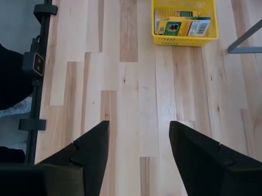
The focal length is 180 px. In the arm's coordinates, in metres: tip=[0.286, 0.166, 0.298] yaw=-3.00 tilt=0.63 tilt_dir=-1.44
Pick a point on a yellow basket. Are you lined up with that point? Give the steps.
Yellow basket: at (185, 39)
Going straight down, the gripper lands at: (127, 141)
Error right in the image: about 0.139 m
Error up in the image: about 0.237 m
Image right, in the arm's axes = (cos(yaw), sin(yaw)) = (cos(-3.00), sin(-3.00)) = (-0.990, -0.141)
Image up, in the arm's axes = (-sin(yaw), cos(yaw)) = (0.141, -0.990)
Move = error right * image right + error up * image up = 0.139 * (-0.990, -0.141) + 0.237 * (0.141, -0.990) = (-0.104, -0.254) m
Target = tip + move = (0.286, 0.166) + (-0.104, -0.254) = (0.182, -0.088) m
Length of the move = sqrt((-0.104)^2 + (-0.254)^2) = 0.274 m
Lined up (within 0.02 m)? 0.274 >= 0.02, so no
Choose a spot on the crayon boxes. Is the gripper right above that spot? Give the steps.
Crayon boxes: at (184, 26)
Going straight down, the gripper lands at: (127, 141)
Error right in the image: about 0.132 m
Error up in the image: about 0.257 m
Image right, in the arm's axes = (cos(yaw), sin(yaw)) = (cos(-3.00), sin(-3.00)) = (-0.990, -0.141)
Image up, in the arm's axes = (-sin(yaw), cos(yaw)) = (0.141, -0.990)
Move = error right * image right + error up * image up = 0.132 * (-0.990, -0.141) + 0.257 * (0.141, -0.990) = (-0.094, -0.273) m
Target = tip + move = (0.286, 0.166) + (-0.094, -0.273) = (0.192, -0.107) m
Length of the move = sqrt((-0.094)^2 + (-0.273)^2) = 0.289 m
Lined up (within 0.02 m)? 0.289 >= 0.02, so no
